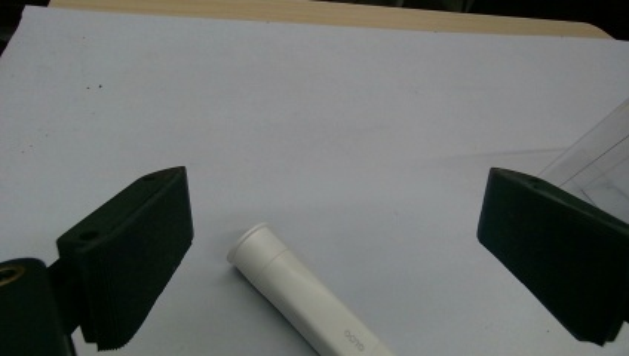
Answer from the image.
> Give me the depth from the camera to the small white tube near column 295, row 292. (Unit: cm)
14.7
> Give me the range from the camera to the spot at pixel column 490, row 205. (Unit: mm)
94
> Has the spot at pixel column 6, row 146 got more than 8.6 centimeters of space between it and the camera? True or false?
true
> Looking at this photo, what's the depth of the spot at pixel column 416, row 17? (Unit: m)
0.428
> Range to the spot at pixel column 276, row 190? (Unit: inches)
8.1
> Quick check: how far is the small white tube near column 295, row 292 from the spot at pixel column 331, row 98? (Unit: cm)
17.3
